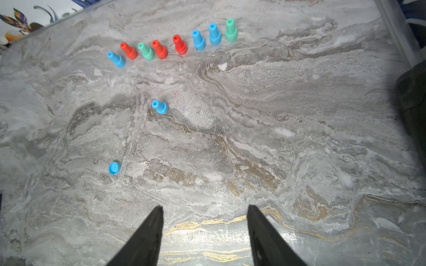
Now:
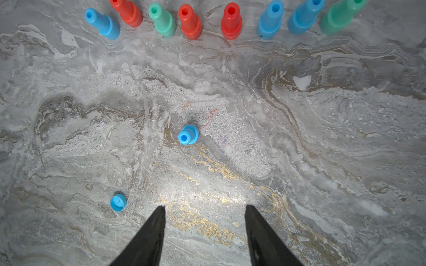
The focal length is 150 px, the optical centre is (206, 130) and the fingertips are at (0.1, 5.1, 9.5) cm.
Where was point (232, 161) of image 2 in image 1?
[189, 120]
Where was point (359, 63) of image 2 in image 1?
[250, 51]
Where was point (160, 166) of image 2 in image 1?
[144, 135]
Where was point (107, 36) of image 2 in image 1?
[118, 65]
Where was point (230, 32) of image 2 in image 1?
[179, 49]
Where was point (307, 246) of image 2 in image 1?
[248, 173]
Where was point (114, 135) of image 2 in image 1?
[116, 120]
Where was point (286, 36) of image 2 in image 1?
[211, 47]
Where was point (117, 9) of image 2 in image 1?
[123, 49]
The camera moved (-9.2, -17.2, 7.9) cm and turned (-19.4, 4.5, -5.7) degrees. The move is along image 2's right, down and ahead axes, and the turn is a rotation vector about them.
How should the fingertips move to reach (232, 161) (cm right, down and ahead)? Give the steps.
Match in image 1: (189, 120)
Lens distortion: small
Without the rotation = (189, 120) rotated by (19.4, -4.5, 5.7) degrees = (179, 63)
Disparity in y = 63 - 161 = -98 px
Pixels from centre = 63 - 130 = -67 px
Depth = (focal length * move down - pixels from centre * move ahead) / disparity = (150 * (-17.2) - (-67) * 7.9) / (-98) = (-2580 - (-529.3)) / (-98) = -2050.7 / (-98) = 20.9 cm
Right of the camera ≈ 3.7 cm
Down from the camera ≈ 4.1 cm
From the fingertips = (right, down, depth) - fingertips = (3.7, 4.1, 20.9) - (0.1, 5.1, 9.5) = (3.6, -1.0, 11.4) cm
Would closing now pinch that exact spot? no
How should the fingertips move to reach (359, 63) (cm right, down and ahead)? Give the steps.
Match in image 1: (250, 51)
Lens distortion: small
Without the rotation = (250, 51) rotated by (19.4, -4.5, 5.7) degrees = (261, -22)
Disparity in x = 261 - 359 = -98 px
Pixels from centre = 261 - 206 = 55 px
Depth = (focal length * move right - pixels from centre * move ahead) / disparity = (150 * (-9.2) - 55 * 7.9) / (-98) = (-1380 - 434.5) / (-98) = -1814.5 / (-98) = 18.5 cm
Right of the camera ≈ 19.0 cm
Down from the camera ≈ -7.7 cm
From the fingertips = (right, down, depth) - fingertips = (19.0, -7.7, 18.5) - (0.1, 5.1, 9.5) = (18.9, -12.8, 9.0) cm
Would closing now pinch that exact spot? no
